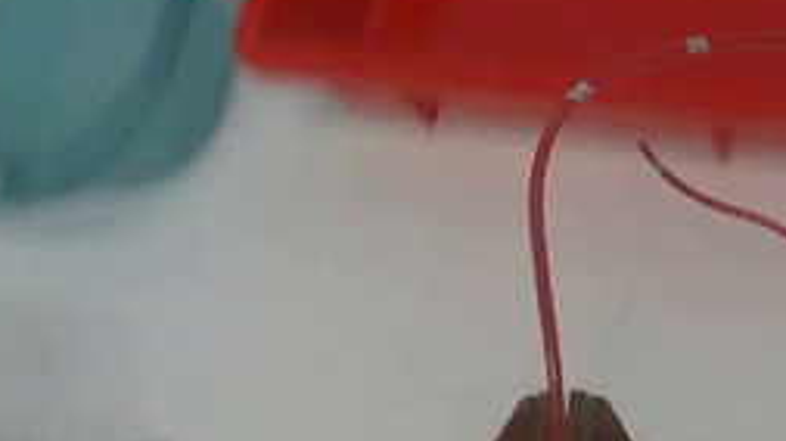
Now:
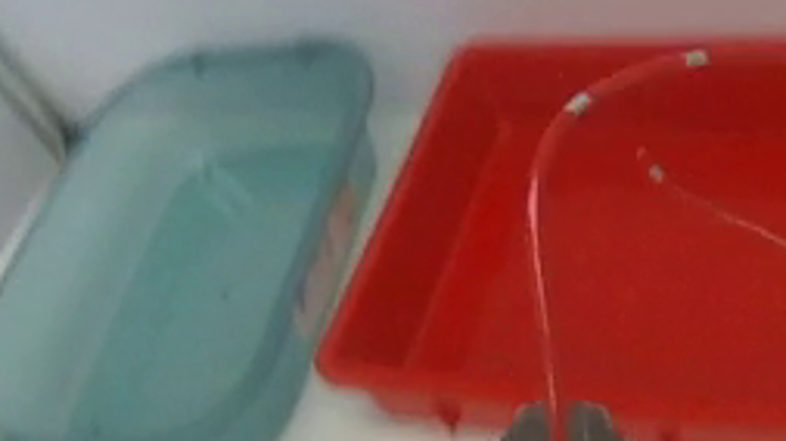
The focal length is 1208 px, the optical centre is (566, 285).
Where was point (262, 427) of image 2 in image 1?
[183, 131]
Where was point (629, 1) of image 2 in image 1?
out of view
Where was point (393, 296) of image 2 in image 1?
out of view
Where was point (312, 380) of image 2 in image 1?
[237, 66]
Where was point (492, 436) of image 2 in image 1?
[484, 129]
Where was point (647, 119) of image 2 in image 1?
out of view
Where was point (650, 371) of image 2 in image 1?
[693, 32]
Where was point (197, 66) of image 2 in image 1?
out of view
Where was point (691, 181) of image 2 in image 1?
out of view
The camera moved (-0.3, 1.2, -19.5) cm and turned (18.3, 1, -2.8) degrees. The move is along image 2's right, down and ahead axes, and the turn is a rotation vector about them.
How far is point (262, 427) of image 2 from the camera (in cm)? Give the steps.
In image 1: (183, 131)
Lens distortion: small
Without the rotation = (183, 131) rotated by (-18.3, -1, 2.8) degrees = (155, 501)
Parallax in x = 155 - 262 = -107 px
Pixels from centre = 155 - 566 = -411 px
Depth = (focal length × move right - pixels from centre × move ahead) / parallax = (1208 × (-0.3) - (-411) × (-19.5)) / (-107) = (-362.4 - 8014.5) / (-107) = -8376.9 / (-107) = 78.3 cm
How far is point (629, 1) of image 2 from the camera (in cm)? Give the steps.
In image 1: out of view, so can't triangulate
Depth by eye ≈ 82.2 cm
